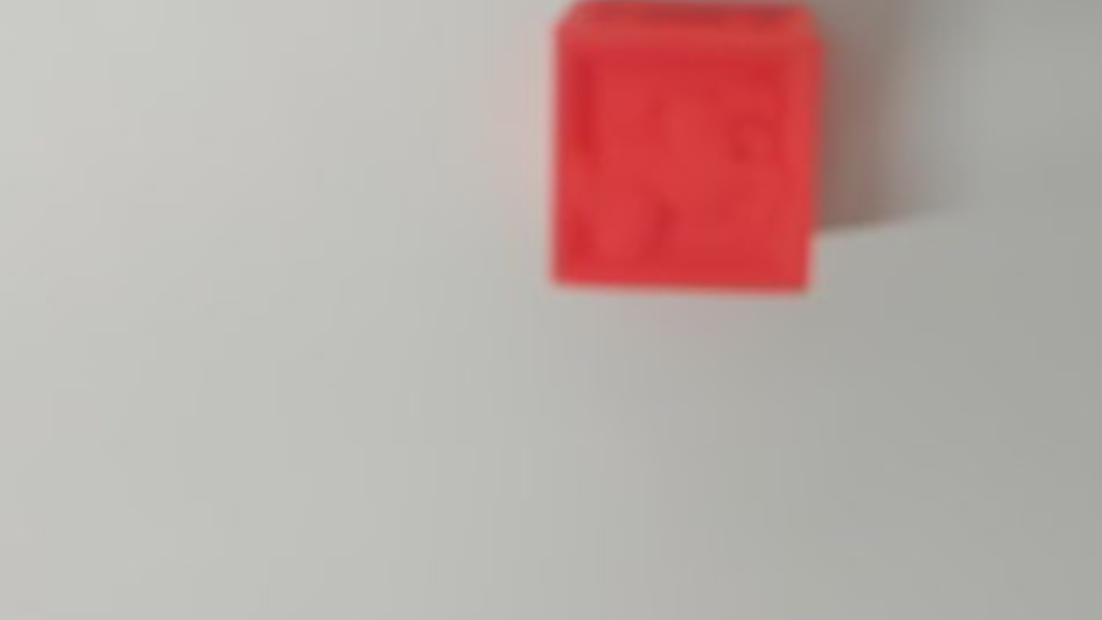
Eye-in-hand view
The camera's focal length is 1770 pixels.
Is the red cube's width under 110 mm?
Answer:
yes
